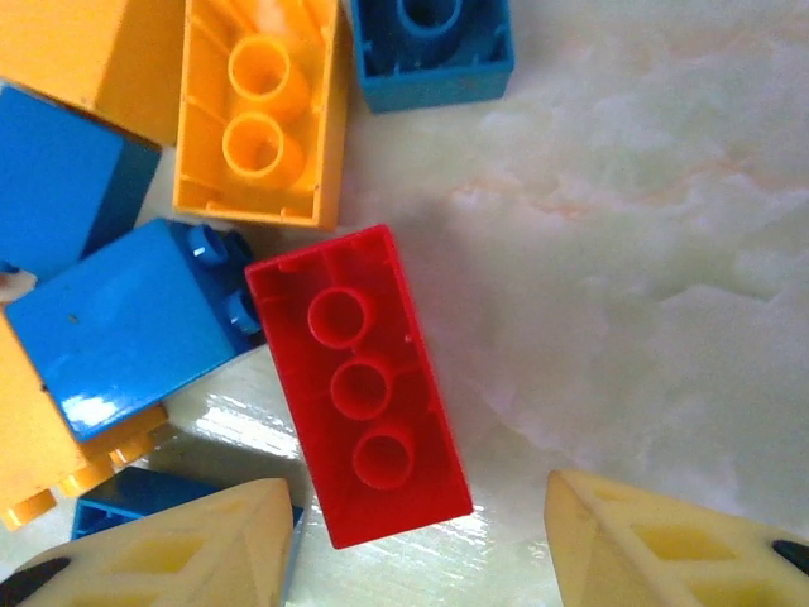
1. Please estimate the real-world length of the red lego @ (x=333, y=300), taking its longest visible dimension. I need it in centimetres. Leave out the unit.
6.5
2. Hey, how wide's the red lego @ (x=333, y=300) (centimetres)? Leave out the unit.
3.2
3. What would you say the width of the blue lego @ (x=156, y=310) is (centimetres)? Leave out the unit.
3.2
